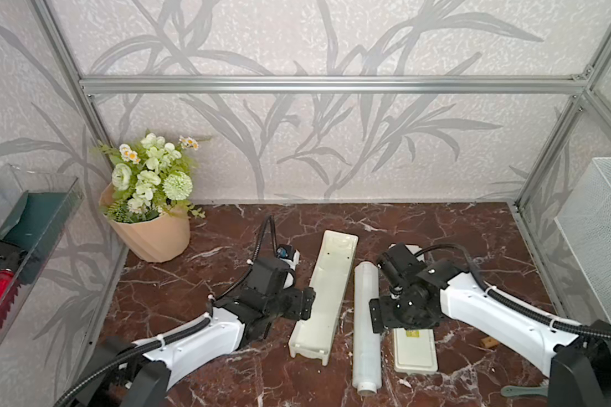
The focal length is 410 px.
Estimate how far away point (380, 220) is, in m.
1.20
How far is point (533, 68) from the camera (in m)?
0.96
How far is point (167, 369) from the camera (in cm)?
47.9
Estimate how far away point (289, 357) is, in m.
0.92
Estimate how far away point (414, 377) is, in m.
0.89
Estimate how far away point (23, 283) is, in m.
0.64
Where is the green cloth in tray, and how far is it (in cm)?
(31, 229), 74.0 cm
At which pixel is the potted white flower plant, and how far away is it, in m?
(146, 197), 0.885 m
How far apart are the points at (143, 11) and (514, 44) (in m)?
0.81
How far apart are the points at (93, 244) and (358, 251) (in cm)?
70.4
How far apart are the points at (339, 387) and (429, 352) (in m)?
0.21
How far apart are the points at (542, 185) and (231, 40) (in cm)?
93.2
